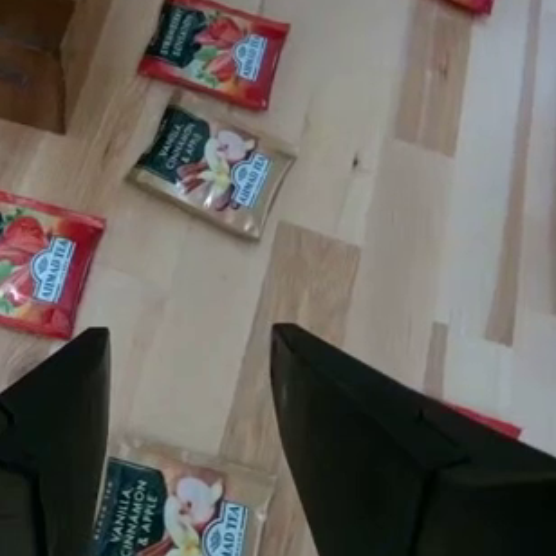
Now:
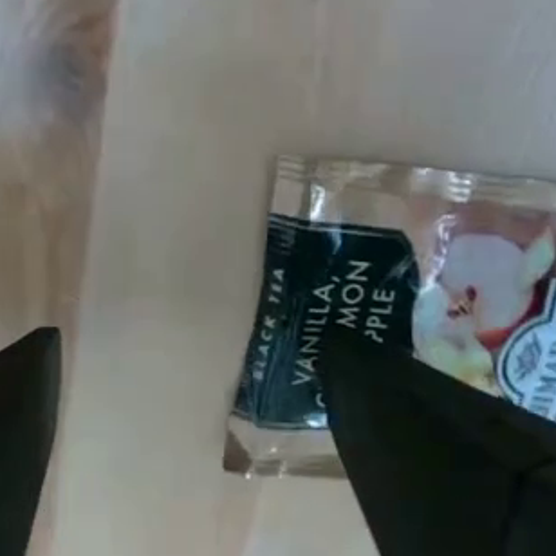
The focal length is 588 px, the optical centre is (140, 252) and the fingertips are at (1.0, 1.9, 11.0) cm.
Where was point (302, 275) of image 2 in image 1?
[117, 484]
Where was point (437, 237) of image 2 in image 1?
[175, 475]
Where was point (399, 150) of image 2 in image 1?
[160, 435]
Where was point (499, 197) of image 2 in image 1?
[199, 461]
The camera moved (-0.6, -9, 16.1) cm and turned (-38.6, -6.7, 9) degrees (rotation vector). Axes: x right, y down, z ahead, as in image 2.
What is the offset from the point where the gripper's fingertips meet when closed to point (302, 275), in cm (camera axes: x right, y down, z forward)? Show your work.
In image 1: (117, 484)
Lens distortion: small
Without the rotation = (117, 484) rotated by (38.6, 6.7, -9) degrees = (192, 68)
Disparity in y = 68 - 275 = -207 px
Pixels from centre = 68 - 252 = -184 px
Depth = (focal length · move down - pixels from centre · move ahead) / disparity = (588 · (-9) - (-184) · 16.1) / (-207) = (-5292 - (-2962.4)) / (-207) = -2329.6 / (-207) = 11.3 cm
Right of the camera = (x - centre x) · depth / focal length = (302 - 140) · 11.3 / 588 = 3.1 cm
Down from the camera = (y - centre y) · depth / focal length = (275 - 252) · 11.3 / 588 = 0.4 cm
From the fingertips = (right, down, depth) - fingertips = (3.1, 0.4, 11.3) - (1.0, 1.9, 11.0) = (2.1, -1.5, 0.3) cm
Between the fingers? maybe
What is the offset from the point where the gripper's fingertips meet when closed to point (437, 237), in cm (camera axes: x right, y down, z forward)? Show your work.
In image 1: (175, 475)
Lens distortion: small
Without the rotation = (175, 475) rotated by (38.6, 6.7, -9) degrees = (249, 50)
Disparity in x = 249 - 437 = -188 px
Pixels from centre = 249 - 140 = 109 px
Depth = (focal length · move right - pixels from centre · move ahead) / disparity = (588 · (-0.6) - 109 · 16.1) / (-188) = (-352.8 - 1754.9) / (-188) = -2107.7 / (-188) = 11.2 cm
Right of the camera = (x - centre x) · depth / focal length = (437 - 140) · 11.2 / 588 = 5.7 cm
Down from the camera = (y - centre y) · depth / focal length = (237 - 252) · 11.2 / 588 = -0.3 cm
From the fingertips = (right, down, depth) - fingertips = (5.7, -0.3, 11.2) - (1.0, 1.9, 11.0) = (4.7, -2.2, 0.2) cm
Between the fingers? no
